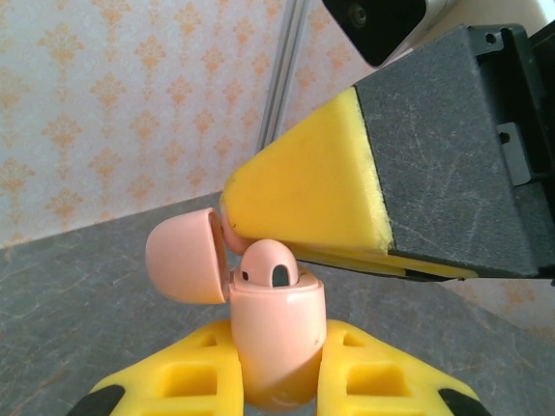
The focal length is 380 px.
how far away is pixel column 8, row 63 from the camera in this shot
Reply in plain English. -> It's roughly 48.0 centimeters from the lens.
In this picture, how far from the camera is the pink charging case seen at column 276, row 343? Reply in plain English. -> Its depth is about 7.1 centimeters.
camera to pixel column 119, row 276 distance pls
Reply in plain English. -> It's 54.7 centimeters away.
